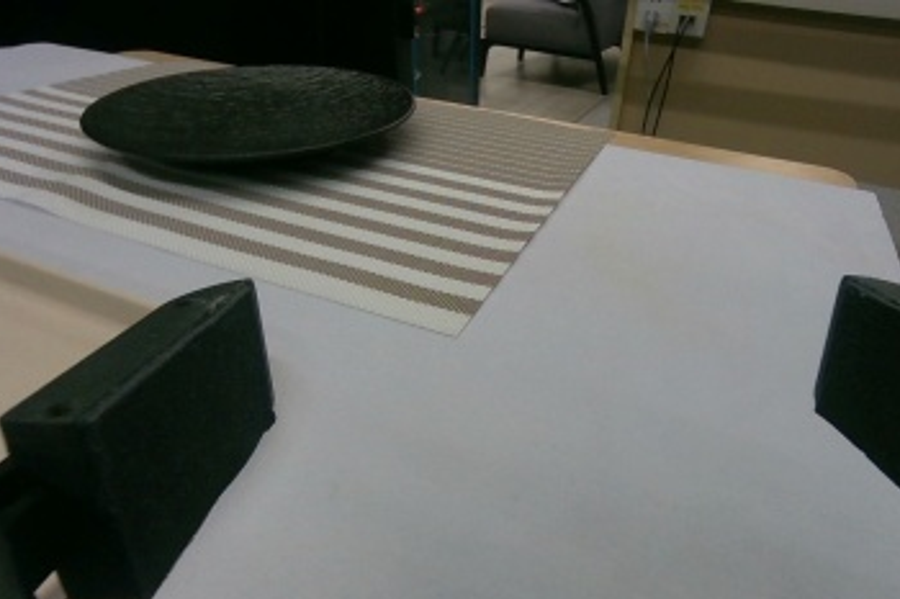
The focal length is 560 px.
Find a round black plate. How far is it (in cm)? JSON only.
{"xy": [248, 109], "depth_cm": 40.8}
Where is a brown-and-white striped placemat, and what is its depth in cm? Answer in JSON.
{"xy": [381, 237], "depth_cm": 28.2}
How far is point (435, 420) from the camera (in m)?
0.186
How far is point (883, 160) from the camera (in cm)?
133.6
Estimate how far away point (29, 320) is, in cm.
21.1
